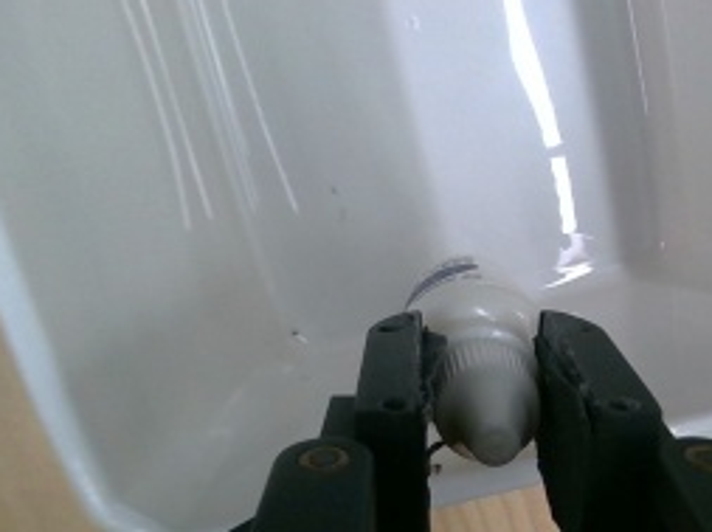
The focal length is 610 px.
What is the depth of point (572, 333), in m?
0.098
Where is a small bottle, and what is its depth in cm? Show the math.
Position in the image: (477, 311)
Edge pixels: (434, 372), (529, 349)
Size in pixels = sqrt((529 - 434)**2 + (372 - 349)**2) = 98 px
Real size ~ 1.7 cm
Distance from the camera = focal length * real size / size in pixels = 610 * 1.7 / 98 = 10.6 cm
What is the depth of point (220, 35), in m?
0.212
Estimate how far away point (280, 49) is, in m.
0.214
